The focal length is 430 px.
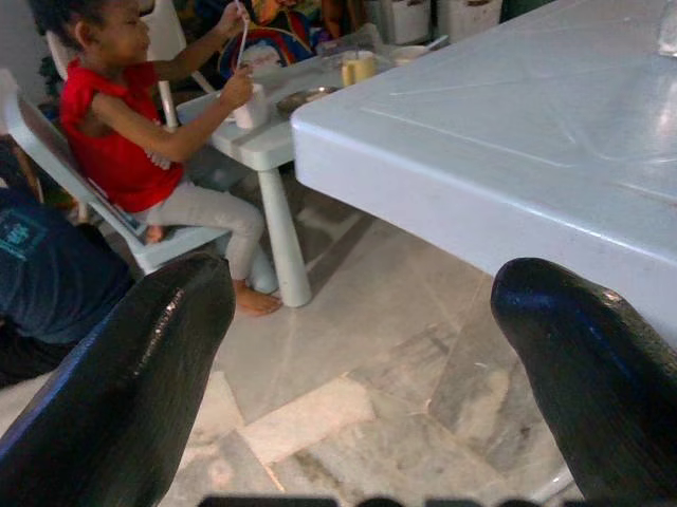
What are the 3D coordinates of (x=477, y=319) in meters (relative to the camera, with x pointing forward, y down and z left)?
(1.080, 0.163, -0.337)

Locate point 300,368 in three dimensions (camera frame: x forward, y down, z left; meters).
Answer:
(1.030, 0.271, 0.099)

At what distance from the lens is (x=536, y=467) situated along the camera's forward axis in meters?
0.81

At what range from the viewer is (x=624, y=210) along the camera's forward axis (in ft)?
0.52

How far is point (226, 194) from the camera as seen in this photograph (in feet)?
3.33

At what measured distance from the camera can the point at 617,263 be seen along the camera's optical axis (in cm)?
14.8

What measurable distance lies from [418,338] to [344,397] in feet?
0.77

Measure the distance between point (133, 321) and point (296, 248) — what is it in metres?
0.99

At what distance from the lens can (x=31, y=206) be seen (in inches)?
36.57

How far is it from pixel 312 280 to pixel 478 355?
1.631ft

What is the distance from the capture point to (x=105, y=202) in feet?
2.95

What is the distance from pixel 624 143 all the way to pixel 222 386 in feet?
3.23

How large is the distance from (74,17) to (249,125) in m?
0.37

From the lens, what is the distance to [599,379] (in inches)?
2.72

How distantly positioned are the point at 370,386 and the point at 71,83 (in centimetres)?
86.8

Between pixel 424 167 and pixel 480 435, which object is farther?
pixel 480 435

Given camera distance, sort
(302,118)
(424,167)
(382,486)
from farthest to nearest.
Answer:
(382,486) → (302,118) → (424,167)

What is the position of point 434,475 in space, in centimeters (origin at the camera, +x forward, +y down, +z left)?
(82.0, 42.1, -17.4)

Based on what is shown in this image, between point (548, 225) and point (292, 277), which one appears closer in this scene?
point (548, 225)

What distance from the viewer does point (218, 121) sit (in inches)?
34.46

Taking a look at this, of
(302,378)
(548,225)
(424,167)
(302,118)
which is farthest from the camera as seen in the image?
(302,378)

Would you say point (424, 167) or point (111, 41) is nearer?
point (424, 167)

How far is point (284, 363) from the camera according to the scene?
1.05 metres
